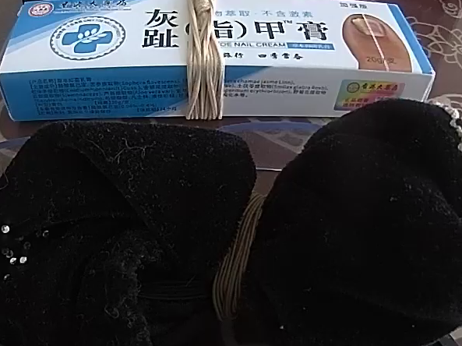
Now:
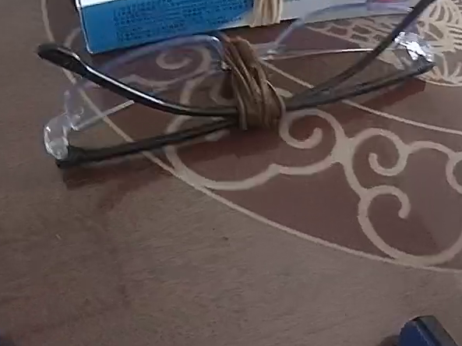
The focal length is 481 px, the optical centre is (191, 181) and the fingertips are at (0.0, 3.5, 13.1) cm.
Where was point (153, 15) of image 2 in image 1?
[73, 92]
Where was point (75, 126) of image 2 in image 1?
out of view
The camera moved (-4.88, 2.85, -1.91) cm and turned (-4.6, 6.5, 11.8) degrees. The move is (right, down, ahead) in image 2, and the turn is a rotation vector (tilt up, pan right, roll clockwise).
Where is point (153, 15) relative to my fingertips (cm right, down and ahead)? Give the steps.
Match in image 1: (73, 92)
Lens distortion: small
Without the rotation = (73, 92) rotated by (4.6, -6.5, -11.8) degrees = (-10, 81)
Shift in x = -10 - 153 = -163 px
Pixels from centre = -10 - 191 = -201 px
Depth = (focal length * move right - pixels from centre * move ahead) / shift = (481 * (-4.88) - (-201) * (-1.91)) / (-163) = (-2347.28 - 383.91) / (-163) = -2731.19 / (-163) = 16.8 cm
Right of the camera ≈ -1.4 cm
Down from the camera ≈ -6.1 cm
Offset = (right, down, depth) - fingertips = (-1.4, -6.1, 16.8) - (0.0, 3.5, 13.1) = (-1.4, -9.6, 3.7) cm
Between the fingers? no
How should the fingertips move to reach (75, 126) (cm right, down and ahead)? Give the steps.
Match in image 1: out of view, so can't triangulate
Depth ≈ 15.8 cm
Right of the camera = (x - centre x) * depth / focal length = (75 - 191) * 15.8 / 481 = -3.8 cm
Down from the camera = (y - centre y) * depth / focal length = (126 - 181) * 15.8 / 481 = -1.8 cm
Offset = (right, down, depth) - fingertips = (-3.8, -1.8, 15.8) - (0.0, 3.5, 13.1) = (-3.8, -5.3, 2.7) cm
Between the fingers? no
